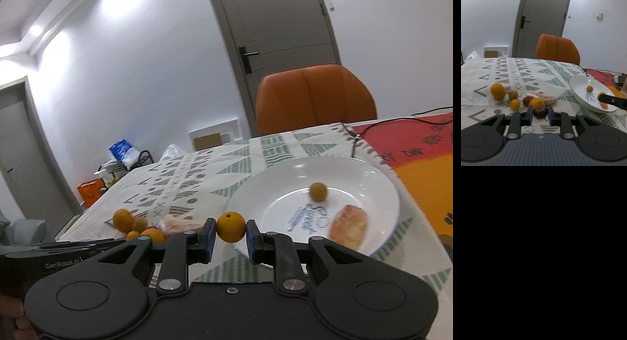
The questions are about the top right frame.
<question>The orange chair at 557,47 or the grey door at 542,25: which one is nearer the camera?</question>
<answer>The orange chair.</answer>
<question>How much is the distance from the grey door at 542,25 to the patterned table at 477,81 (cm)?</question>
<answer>About 156.5 cm.</answer>
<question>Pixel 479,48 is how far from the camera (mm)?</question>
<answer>About 1283 mm.</answer>
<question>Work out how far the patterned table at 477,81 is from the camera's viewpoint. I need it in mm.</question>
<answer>About 253 mm.</answer>
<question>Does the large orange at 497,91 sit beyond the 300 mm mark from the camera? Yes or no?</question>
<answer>No.</answer>
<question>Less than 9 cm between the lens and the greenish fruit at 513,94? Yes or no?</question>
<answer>No.</answer>
